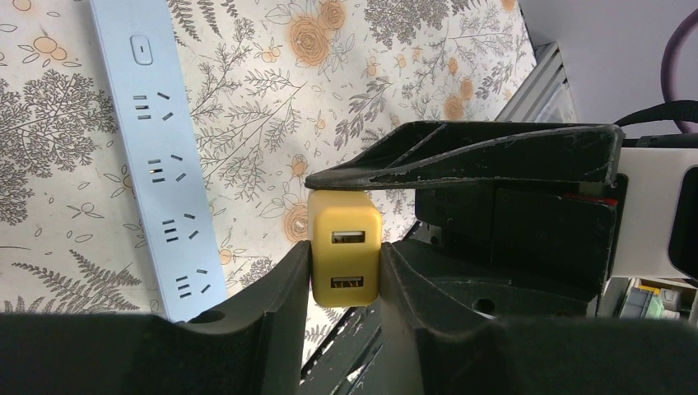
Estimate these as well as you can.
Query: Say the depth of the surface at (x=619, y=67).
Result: That's 0.586 m.
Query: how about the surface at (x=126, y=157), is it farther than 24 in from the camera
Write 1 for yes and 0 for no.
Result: 0
